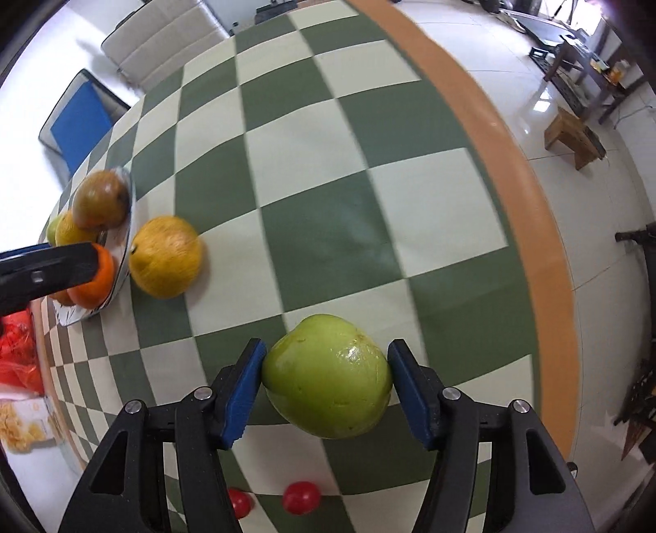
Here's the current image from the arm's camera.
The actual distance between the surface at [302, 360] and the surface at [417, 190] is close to 0.123 m.
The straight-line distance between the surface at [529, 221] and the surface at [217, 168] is 0.240 m.
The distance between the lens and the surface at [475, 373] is 0.132 m.
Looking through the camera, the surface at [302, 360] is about 0.091 m away.
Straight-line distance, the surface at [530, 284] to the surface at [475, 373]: 0.069 m.
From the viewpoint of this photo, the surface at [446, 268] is 0.141 m away.
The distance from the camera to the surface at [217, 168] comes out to 0.181 m.
